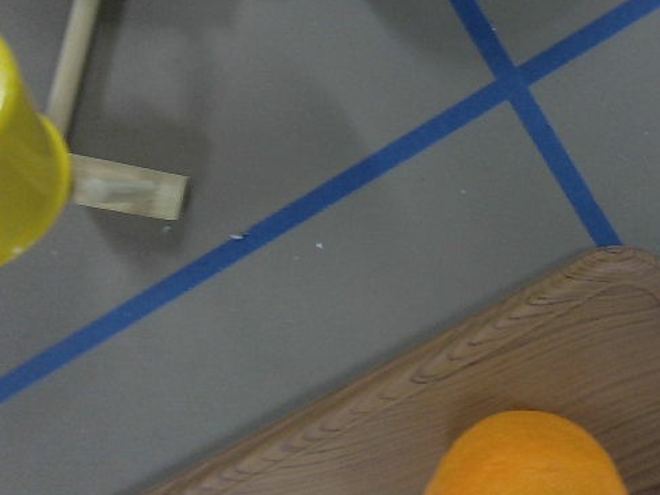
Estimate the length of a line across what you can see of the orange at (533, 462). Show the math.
True span ≈ 6.5 cm
Opposite edges: (439, 462), (613, 462)
Span in the image = 613 − 439 = 174 px
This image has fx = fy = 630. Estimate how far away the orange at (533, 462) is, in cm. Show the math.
Depth = focal length × true span ÷ span in the image = 630 × 6.5 ÷ 174 = 23.5 cm
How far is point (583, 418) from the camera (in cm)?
26.1
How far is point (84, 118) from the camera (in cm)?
27.4
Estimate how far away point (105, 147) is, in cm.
27.4
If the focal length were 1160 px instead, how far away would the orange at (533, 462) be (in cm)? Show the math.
Depth = focal length × true span ÷ span in the image = 1160 × 6.5 ÷ 174 = 43.3 cm
